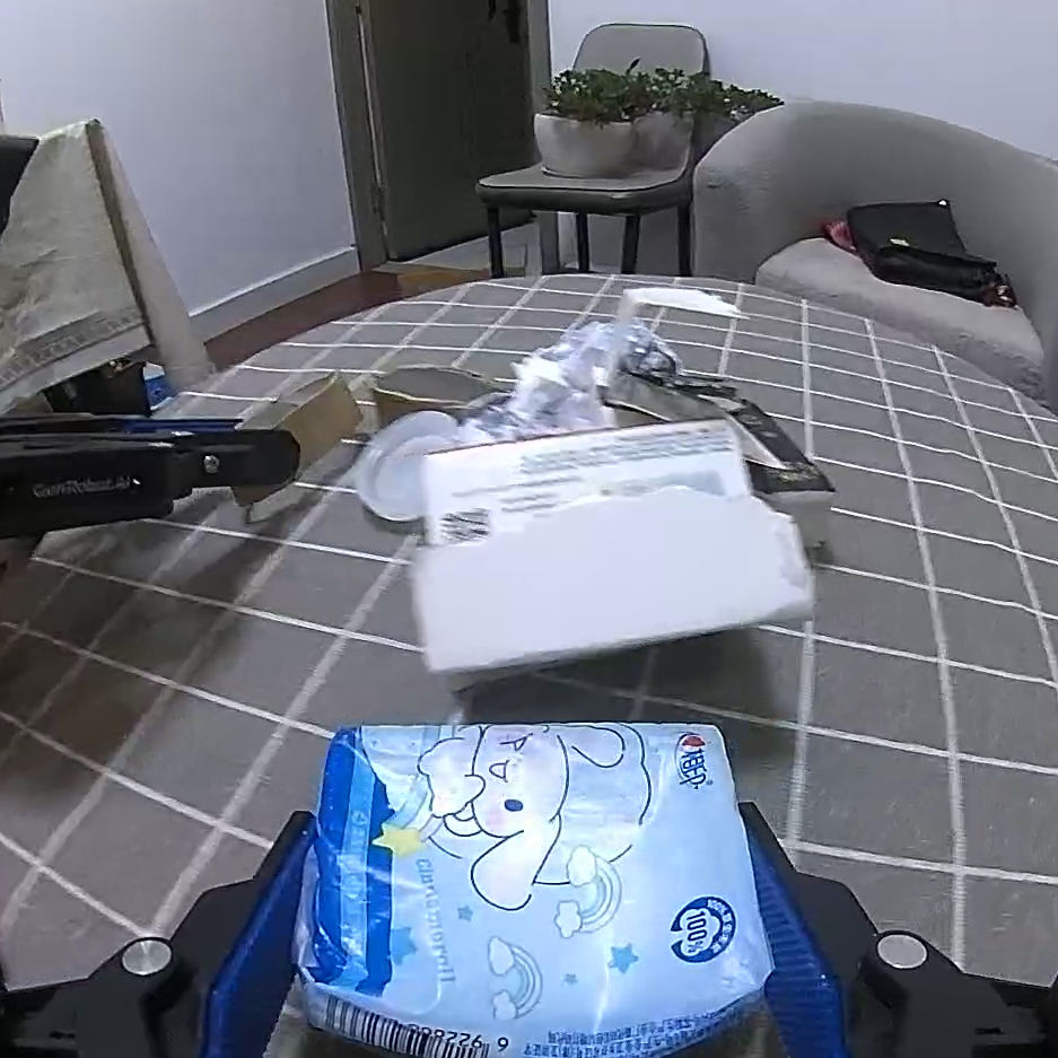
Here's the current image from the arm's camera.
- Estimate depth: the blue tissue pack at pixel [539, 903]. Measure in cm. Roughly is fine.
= 10
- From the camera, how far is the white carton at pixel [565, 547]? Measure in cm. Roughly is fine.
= 13
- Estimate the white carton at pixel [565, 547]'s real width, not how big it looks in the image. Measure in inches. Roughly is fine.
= 3
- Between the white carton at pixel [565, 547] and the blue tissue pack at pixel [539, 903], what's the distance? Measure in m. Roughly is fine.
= 0.06
